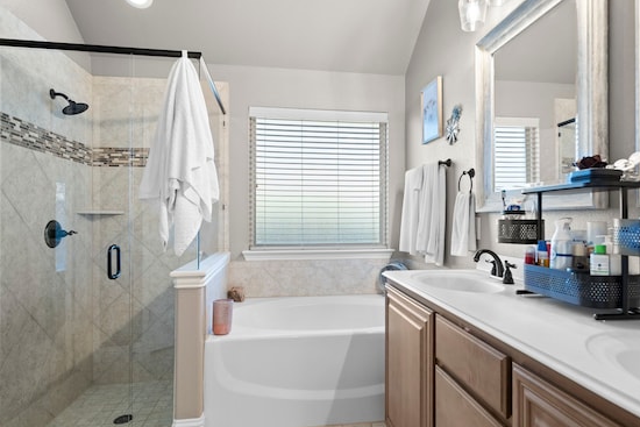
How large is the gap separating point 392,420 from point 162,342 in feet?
4.38

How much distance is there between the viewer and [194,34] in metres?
2.80

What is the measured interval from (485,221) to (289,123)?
1755 millimetres

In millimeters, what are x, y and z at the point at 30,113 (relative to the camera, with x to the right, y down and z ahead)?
(-1545, -537, 2097)

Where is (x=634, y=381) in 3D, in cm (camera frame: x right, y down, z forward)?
(51, 27, 59)

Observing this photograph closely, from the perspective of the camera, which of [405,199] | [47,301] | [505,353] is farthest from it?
[405,199]

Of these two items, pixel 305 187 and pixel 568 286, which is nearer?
pixel 568 286

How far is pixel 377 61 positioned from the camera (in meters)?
3.01

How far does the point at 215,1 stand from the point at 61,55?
3.35 ft

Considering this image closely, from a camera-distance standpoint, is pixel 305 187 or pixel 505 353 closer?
pixel 505 353

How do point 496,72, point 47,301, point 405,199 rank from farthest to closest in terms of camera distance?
point 405,199
point 47,301
point 496,72

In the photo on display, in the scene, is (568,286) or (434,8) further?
(434,8)

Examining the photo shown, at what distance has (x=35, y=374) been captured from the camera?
2095 millimetres

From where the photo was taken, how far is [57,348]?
2.23 metres

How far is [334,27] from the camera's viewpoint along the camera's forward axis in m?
2.80

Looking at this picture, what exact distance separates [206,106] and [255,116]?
798 millimetres

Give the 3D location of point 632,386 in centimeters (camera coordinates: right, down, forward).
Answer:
(49, 27, 57)

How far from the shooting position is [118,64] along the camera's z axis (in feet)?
7.27

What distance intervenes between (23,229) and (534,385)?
2.38 m

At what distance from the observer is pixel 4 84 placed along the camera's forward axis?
1932 mm

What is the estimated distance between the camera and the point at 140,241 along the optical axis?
2.32 m

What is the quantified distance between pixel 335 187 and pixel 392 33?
49.6 inches

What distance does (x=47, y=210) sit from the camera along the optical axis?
2.16 metres
